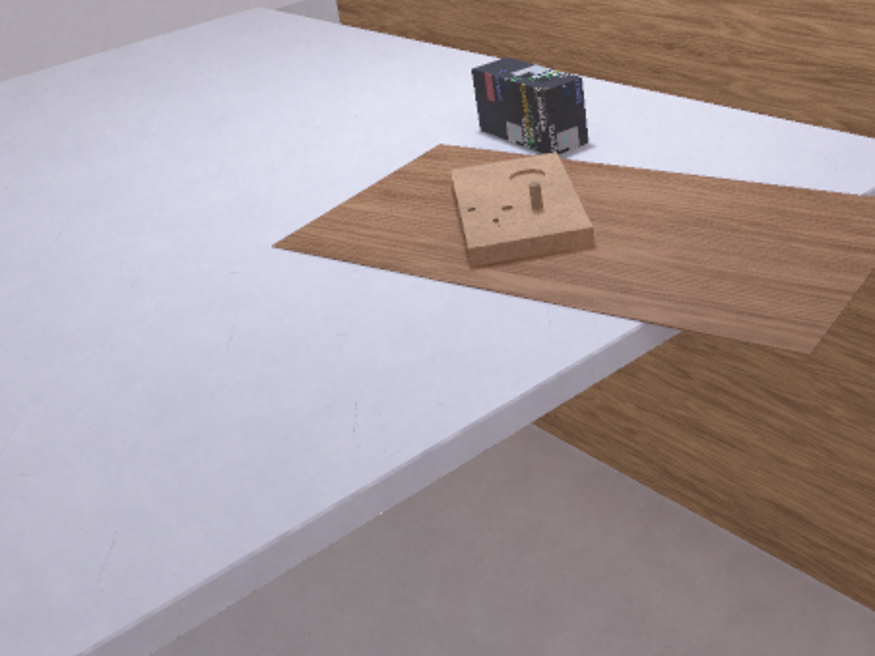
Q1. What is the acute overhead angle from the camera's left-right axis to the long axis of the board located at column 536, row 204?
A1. 86 degrees

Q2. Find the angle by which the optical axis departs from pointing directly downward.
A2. 61 degrees

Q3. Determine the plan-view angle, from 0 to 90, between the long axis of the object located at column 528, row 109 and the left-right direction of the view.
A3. 57 degrees

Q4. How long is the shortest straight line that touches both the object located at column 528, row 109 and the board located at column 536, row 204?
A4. 3.7 cm

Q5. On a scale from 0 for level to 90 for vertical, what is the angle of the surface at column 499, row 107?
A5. 90 degrees

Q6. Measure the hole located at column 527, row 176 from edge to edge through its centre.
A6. 3.7 cm

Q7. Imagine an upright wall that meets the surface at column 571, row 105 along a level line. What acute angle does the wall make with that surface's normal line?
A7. 90 degrees

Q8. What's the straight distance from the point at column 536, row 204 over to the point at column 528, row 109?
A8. 20.9 cm

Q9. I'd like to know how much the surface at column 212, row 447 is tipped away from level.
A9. 0 degrees

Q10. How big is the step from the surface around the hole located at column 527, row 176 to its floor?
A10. 0.4 cm

